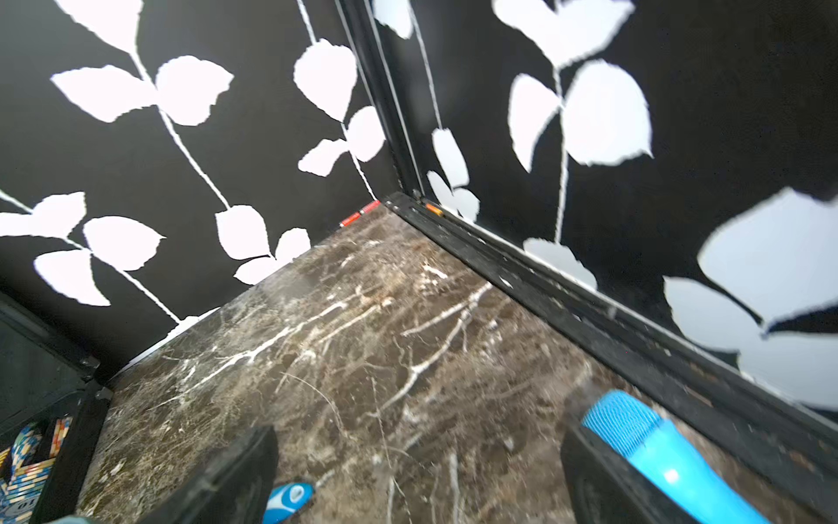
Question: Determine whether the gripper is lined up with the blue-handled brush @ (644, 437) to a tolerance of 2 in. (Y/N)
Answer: N

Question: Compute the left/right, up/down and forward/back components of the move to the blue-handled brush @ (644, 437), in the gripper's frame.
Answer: 5.1 in to the right, 2.6 in down and 1.9 in forward

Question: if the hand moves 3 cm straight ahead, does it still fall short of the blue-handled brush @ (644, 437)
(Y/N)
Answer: Y

